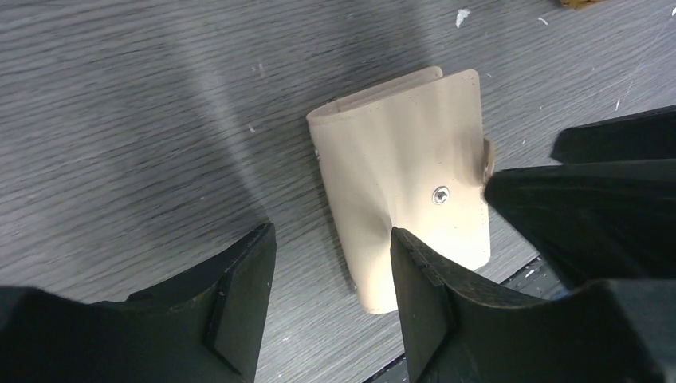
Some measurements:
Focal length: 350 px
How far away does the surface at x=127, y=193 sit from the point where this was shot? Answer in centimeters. 12.1 centimeters
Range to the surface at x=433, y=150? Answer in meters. 0.147 meters
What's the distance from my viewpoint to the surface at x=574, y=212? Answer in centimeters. 10.4 centimeters
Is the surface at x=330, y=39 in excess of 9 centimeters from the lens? Yep
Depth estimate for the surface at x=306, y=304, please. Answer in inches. 6.9 inches
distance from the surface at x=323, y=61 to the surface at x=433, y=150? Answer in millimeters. 59 millimeters
